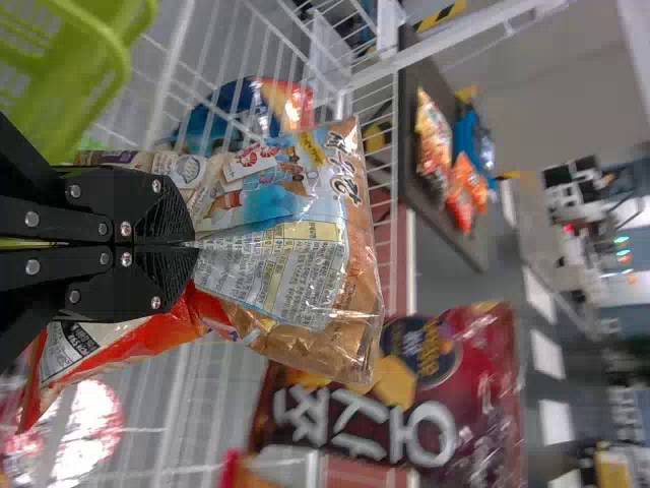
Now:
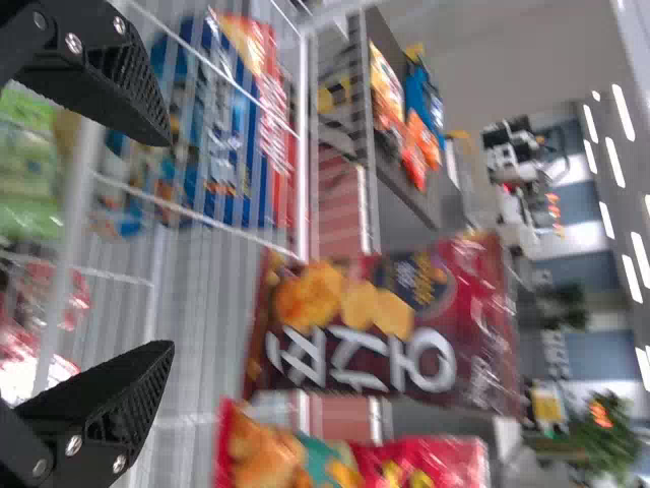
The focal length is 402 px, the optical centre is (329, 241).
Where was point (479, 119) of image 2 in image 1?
[535, 161]
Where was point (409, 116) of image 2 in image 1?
[457, 159]
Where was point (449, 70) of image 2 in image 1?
[502, 112]
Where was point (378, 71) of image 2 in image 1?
[425, 117]
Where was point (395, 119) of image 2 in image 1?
[441, 163]
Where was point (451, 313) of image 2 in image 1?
[455, 387]
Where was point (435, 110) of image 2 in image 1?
[485, 152]
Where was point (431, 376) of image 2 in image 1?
[430, 451]
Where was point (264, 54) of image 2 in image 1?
[300, 112]
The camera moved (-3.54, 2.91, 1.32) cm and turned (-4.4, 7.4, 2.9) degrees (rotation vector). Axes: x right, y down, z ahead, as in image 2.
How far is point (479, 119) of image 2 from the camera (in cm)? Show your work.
Match in image 1: (535, 161)
Lens distortion: small
Corrected for the turn = (535, 161) rotated by (4.4, -7.4, -2.9) degrees = (472, 125)
Parallax in x = 472 - 479 = -7 px, too small to triangulate
Depth ~ 225.9 cm
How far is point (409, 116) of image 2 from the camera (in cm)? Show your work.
Match in image 1: (457, 159)
Lens distortion: small
Corrected for the turn = (457, 159) rotated by (4.4, -7.4, -2.9) degrees = (399, 124)
Parallax in x = 399 - 409 = -10 px
Pixels from centre = 399 - 329 = 70 px
Depth = (focal length * move right - pixels from centre * move ahead) / parallax = (402 * (-3.54) - 70 * 1.32) / (-10) = (-1423.08 - 92.4) / (-10) = -1515.48 / (-10) = 151.5 cm
